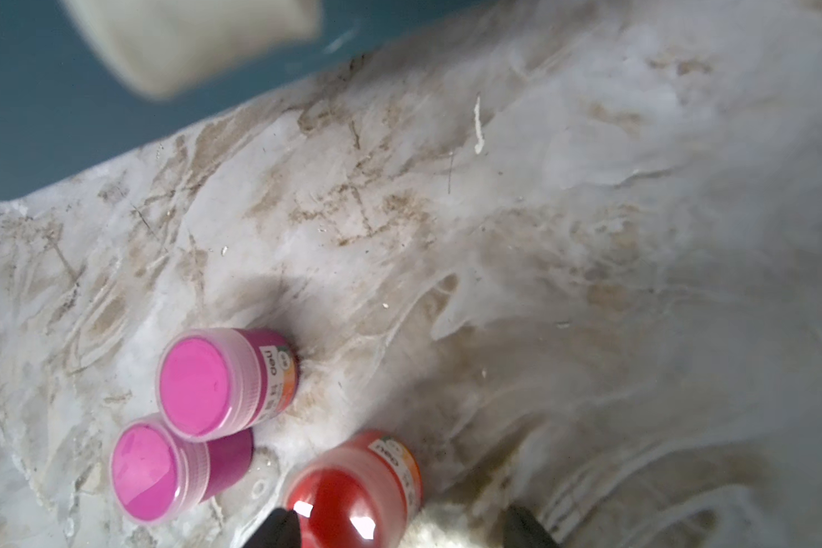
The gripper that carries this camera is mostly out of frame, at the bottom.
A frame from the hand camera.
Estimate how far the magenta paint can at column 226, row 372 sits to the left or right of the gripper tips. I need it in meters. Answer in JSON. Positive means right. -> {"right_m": -0.054}
